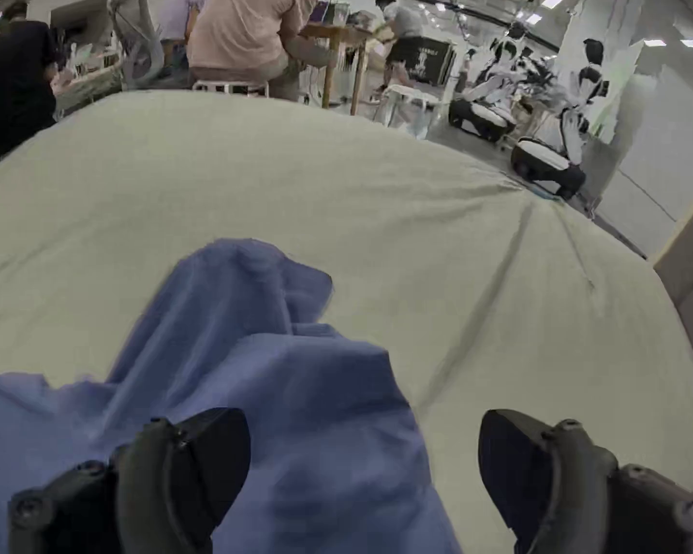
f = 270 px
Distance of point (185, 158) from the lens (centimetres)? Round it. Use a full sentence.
The estimated depth of point (185, 158) from the camera is 32 cm.
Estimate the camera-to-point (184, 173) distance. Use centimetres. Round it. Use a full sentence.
The distance between the lens and point (184, 173) is 29 cm.
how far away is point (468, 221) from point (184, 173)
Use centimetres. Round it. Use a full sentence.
As the crow flies, point (184, 173) to point (468, 221) is 35 cm.
